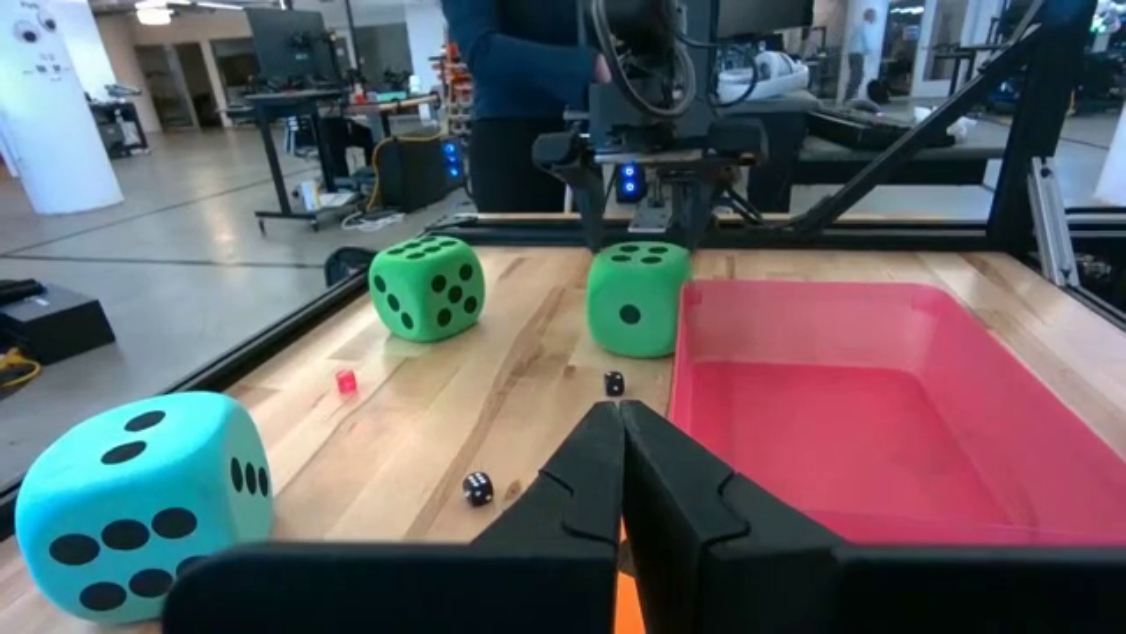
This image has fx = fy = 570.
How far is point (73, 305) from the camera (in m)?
2.621
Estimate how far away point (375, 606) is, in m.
0.035
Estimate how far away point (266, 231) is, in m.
4.211
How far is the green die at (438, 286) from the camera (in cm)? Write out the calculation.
True size ≈ 10.3 cm
Endpoints: (375, 302), (483, 276)
Size in the image = √((483 - 375)² + (302 - 276)²) = 111 px
Distance from the camera = focal length · true size / size in the image = 570 · 10.3 / 111 = 52.9 cm
